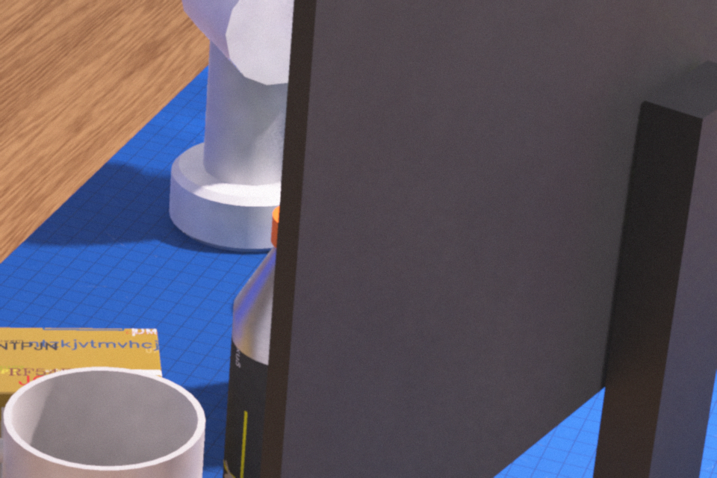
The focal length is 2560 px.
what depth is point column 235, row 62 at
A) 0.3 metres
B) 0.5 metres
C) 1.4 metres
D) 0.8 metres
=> C
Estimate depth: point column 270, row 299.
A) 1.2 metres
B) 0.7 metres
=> A
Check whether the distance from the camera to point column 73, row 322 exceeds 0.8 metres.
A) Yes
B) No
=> A
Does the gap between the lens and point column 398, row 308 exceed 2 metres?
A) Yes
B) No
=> B
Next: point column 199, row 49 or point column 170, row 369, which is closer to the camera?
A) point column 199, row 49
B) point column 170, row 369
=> B
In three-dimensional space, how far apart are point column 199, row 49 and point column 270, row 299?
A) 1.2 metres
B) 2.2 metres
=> B
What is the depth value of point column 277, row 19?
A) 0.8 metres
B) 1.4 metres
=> B
